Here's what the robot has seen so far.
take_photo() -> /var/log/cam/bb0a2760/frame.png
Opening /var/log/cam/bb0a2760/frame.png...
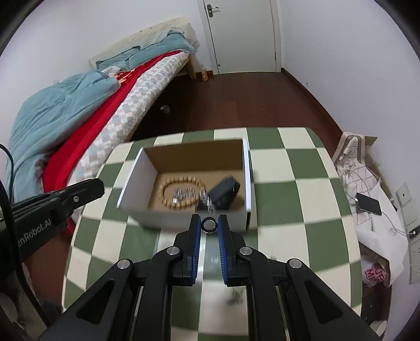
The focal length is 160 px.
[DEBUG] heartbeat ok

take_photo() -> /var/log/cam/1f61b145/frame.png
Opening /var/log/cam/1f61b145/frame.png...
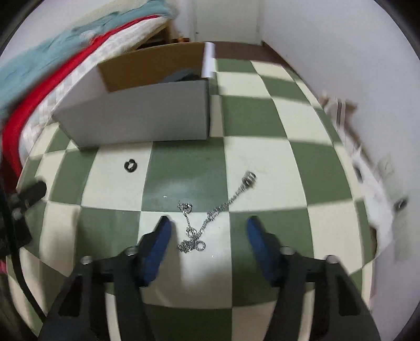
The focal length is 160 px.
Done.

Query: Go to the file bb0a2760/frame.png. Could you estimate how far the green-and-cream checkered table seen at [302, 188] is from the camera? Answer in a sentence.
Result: The green-and-cream checkered table seen at [302, 188] sits about 249mm away.
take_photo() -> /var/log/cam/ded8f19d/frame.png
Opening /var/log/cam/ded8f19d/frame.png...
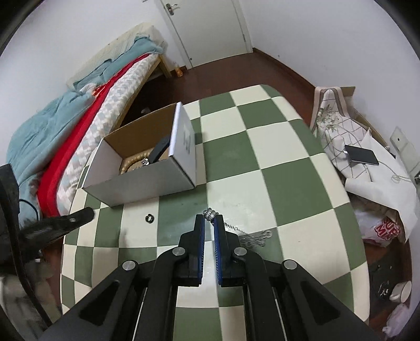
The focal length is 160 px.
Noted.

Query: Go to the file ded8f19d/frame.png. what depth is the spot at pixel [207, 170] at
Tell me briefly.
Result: Roughly 238mm from the viewpoint.
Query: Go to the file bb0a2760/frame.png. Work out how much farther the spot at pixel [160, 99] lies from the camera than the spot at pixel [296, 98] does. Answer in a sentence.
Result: The spot at pixel [160, 99] is farther by 406mm.
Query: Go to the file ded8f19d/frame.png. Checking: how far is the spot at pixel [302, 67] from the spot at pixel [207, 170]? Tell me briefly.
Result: Looks like 1267mm.
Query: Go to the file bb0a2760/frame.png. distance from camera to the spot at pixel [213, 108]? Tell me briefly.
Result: 1317mm or so.
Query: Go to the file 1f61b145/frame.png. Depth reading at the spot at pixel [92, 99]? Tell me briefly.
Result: Around 107mm.
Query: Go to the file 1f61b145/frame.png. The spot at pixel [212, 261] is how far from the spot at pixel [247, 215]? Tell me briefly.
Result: Close to 48mm.
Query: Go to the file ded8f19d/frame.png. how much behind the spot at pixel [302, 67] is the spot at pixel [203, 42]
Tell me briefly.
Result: Around 689mm, I think.
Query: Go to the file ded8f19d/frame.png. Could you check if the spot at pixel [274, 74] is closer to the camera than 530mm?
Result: no
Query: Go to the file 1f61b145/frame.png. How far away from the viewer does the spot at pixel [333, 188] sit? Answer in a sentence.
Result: Its depth is about 139mm.
